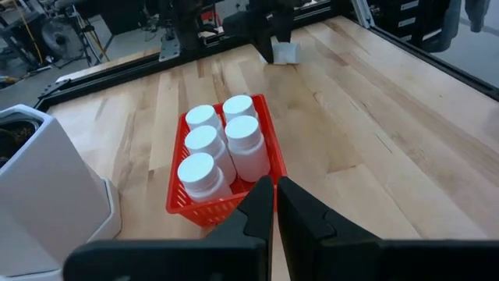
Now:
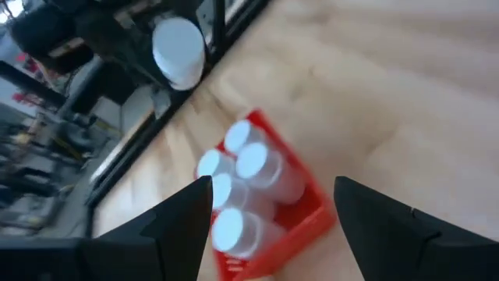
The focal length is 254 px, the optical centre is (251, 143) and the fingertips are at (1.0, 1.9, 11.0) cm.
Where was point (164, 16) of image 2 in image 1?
out of view
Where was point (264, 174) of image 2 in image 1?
[244, 144]
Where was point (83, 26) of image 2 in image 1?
out of view
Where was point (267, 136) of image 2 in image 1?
[259, 119]
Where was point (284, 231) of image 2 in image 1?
[231, 194]
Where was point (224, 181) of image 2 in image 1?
[209, 132]
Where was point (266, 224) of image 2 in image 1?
[224, 182]
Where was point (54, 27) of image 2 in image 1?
out of view
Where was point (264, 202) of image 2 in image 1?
[229, 167]
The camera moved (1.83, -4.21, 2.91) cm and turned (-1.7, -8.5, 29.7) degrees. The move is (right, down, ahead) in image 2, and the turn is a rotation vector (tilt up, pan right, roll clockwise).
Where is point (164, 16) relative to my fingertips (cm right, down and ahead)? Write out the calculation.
Match in image 1: out of view, so can't triangulate
Depth ≈ 22.4 cm
Right of the camera ≈ -7.8 cm
Down from the camera ≈ -11.3 cm
From the fingertips = (right, down, depth) − fingertips = (-7.8, -11.3, 22.4) − (1.0, 1.9, 11.0) = (-8.8, -13.2, 11.4) cm
Between the fingers? no
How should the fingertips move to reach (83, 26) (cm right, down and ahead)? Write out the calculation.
Match in image 1: out of view, so can't triangulate
Depth ≈ 19.3 cm
Right of the camera ≈ -13.0 cm
Down from the camera ≈ -9.0 cm
From the fingertips = (right, down, depth) − fingertips = (-13.0, -9.0, 19.3) − (1.0, 1.9, 11.0) = (-14.0, -10.9, 8.3) cm
Between the fingers? no
